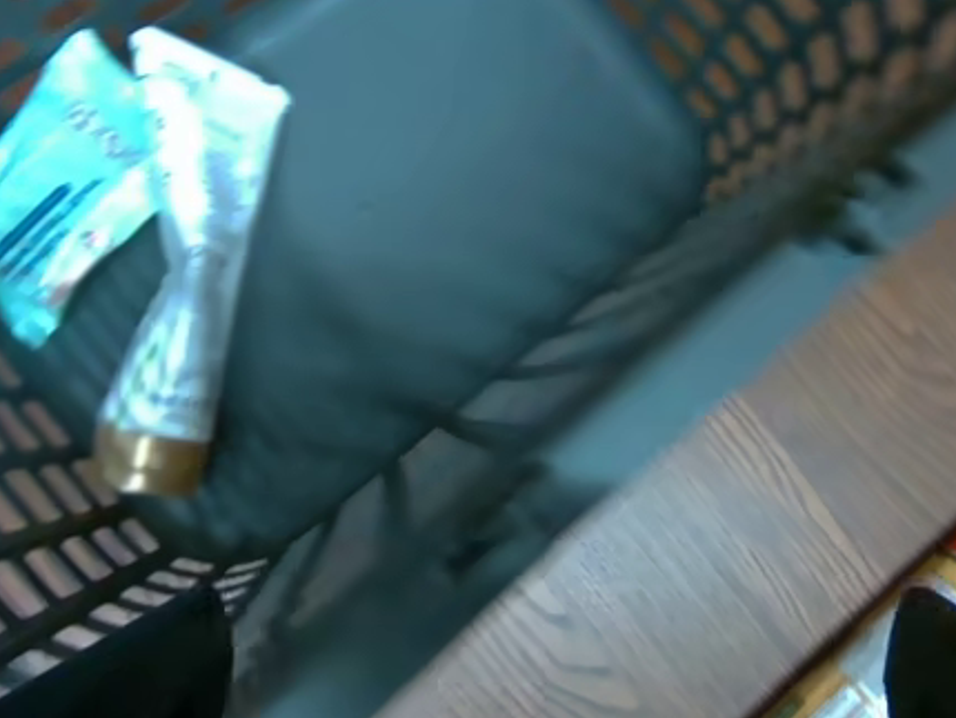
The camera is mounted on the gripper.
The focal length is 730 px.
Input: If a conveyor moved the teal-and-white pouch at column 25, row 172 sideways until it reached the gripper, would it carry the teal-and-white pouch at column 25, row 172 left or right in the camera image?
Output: right
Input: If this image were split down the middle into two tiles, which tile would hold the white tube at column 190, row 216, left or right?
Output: left
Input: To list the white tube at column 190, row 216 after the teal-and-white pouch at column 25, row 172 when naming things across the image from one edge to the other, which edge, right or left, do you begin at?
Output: left
